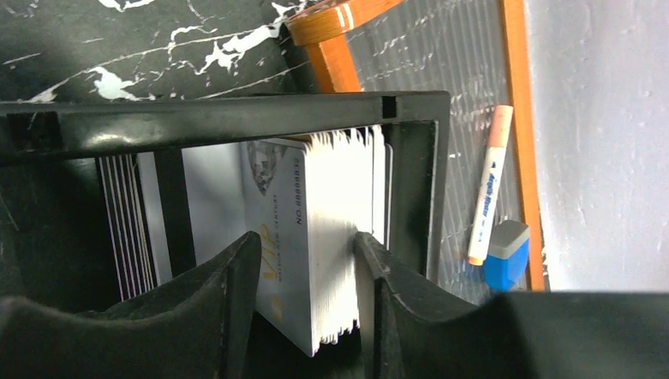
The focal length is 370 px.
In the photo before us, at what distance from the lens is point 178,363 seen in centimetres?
5.9

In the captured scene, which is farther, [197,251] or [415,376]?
[197,251]

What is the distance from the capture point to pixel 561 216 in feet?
1.441

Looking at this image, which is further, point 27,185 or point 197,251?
point 197,251

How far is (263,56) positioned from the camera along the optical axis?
0.170m

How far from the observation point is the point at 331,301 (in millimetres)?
142

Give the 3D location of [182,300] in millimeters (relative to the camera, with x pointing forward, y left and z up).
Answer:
(76, 32, -23)

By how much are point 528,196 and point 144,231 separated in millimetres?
325

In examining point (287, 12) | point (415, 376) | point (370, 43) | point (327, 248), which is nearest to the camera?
point (415, 376)

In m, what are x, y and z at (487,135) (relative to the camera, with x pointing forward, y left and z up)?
(0.292, -0.119, 0.042)

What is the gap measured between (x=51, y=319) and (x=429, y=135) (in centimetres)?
12.4

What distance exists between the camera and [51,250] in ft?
0.426

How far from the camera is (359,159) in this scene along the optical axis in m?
0.136

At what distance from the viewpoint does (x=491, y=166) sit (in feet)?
0.923

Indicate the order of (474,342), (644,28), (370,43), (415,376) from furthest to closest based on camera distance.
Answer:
(644,28) → (370,43) → (415,376) → (474,342)

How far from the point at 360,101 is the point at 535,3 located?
290 mm

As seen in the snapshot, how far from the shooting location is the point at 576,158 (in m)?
0.382

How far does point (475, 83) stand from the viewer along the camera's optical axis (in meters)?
0.279

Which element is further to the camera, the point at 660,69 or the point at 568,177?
the point at 568,177

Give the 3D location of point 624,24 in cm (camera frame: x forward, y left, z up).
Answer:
(29.1, -22.2, 12.7)

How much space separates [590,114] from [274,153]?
33.9 centimetres

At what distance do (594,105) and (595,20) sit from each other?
0.248ft

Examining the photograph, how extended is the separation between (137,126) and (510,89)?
0.294m
